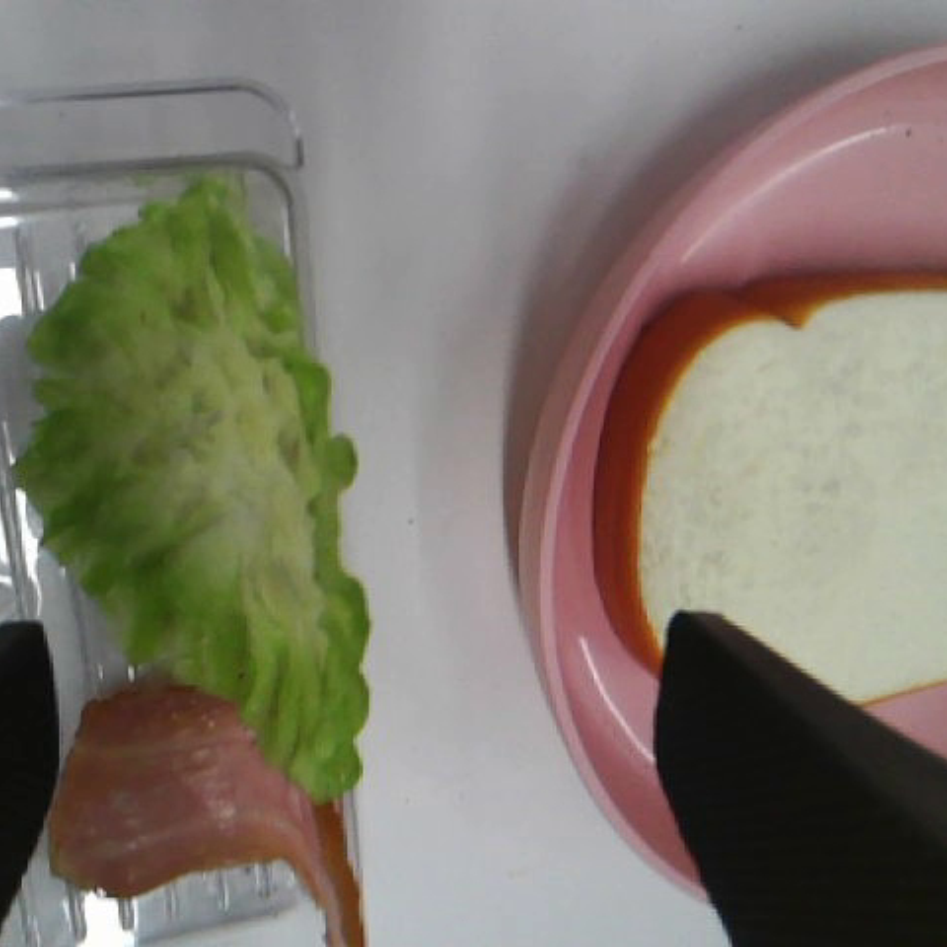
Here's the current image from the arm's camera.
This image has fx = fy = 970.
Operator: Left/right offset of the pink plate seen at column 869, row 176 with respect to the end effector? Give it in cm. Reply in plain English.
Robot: The side-to-side move that centers the gripper on the pink plate seen at column 869, row 176 is 12.1 cm right.
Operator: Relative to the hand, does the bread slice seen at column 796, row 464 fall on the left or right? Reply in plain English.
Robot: To bring the tool in line with the bread slice seen at column 796, row 464, nudge it right.
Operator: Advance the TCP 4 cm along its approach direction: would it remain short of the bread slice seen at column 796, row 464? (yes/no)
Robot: Yes
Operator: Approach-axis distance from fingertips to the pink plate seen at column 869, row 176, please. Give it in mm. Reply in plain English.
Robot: The fingertips would come level with the pink plate seen at column 869, row 176 after a forward move of 131 mm.
